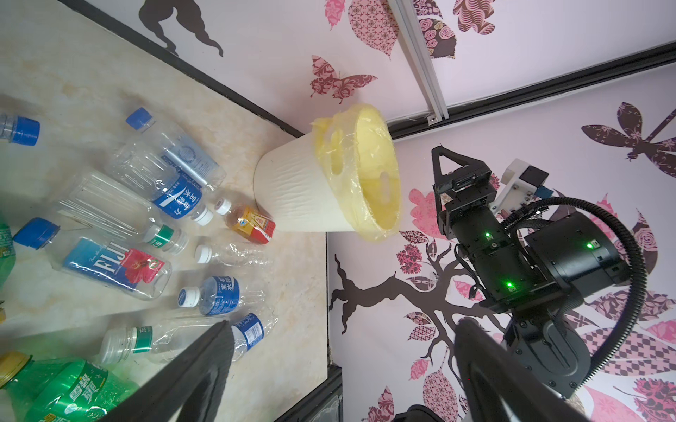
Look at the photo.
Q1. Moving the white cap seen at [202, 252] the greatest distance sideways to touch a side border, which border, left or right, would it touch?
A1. Right.

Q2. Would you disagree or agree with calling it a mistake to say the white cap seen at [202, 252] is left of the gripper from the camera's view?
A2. Disagree.

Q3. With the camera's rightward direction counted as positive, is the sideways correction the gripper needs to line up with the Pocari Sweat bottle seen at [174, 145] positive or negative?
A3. Negative.

